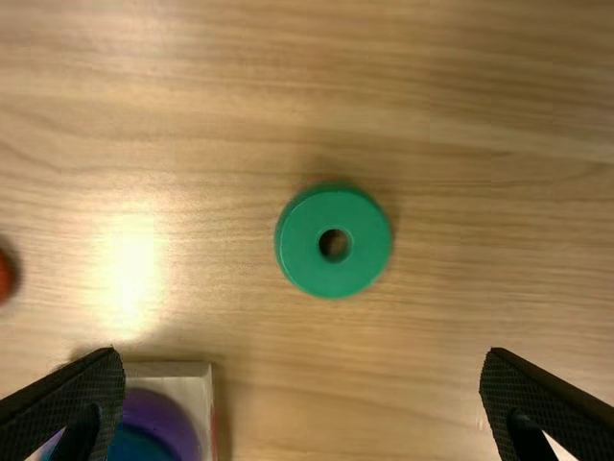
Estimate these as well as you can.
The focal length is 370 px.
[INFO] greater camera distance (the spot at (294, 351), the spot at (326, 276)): The spot at (294, 351).
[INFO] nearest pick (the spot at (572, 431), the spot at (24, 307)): The spot at (572, 431).
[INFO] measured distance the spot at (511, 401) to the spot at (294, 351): 14.2 cm.
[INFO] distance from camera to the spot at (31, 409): 6.5 cm.
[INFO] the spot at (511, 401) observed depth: 8.1 cm.
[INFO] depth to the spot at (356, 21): 17.7 cm.
